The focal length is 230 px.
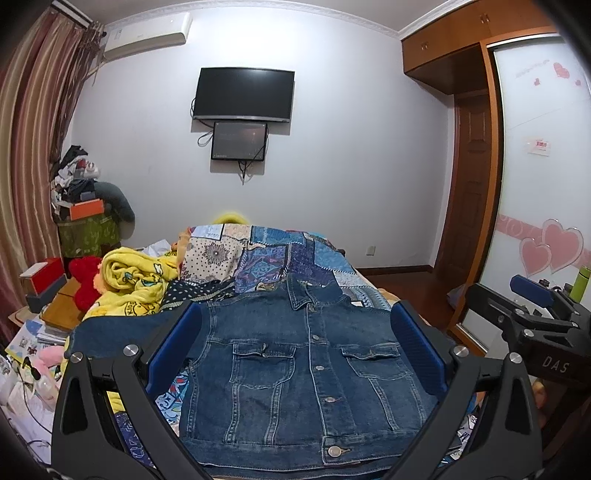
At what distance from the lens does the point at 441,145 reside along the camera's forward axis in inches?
71.40

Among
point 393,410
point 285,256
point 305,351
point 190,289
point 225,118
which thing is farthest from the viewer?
point 225,118

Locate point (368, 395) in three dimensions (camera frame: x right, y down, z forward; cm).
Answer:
(10.7, 23.3, 26.4)

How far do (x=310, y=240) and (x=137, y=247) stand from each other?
4.888 feet

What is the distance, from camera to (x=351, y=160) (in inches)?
67.20

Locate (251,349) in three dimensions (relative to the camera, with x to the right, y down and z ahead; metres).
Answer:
(-0.088, 0.217, 0.400)

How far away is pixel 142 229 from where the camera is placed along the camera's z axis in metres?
1.53

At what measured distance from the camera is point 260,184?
5.375ft

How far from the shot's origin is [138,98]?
1.21 m

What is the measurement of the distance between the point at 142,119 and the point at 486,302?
2.00 metres

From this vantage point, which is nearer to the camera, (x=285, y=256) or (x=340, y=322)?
(x=340, y=322)

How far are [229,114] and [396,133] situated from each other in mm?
1386

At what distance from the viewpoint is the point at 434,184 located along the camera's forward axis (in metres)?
1.93

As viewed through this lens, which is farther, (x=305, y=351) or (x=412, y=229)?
(x=412, y=229)

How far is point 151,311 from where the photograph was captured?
0.48 m

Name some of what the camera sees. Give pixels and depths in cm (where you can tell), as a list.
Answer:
- red plush toy (87,281)
- blue denim jacket (307,369): 35.5 cm
- yellow blanket (137,281): 53.9 cm
- wardrobe (536,166)
- patchwork quilt (266,255): 86.3 cm

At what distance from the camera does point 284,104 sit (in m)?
1.43

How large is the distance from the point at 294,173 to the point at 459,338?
5.431 feet
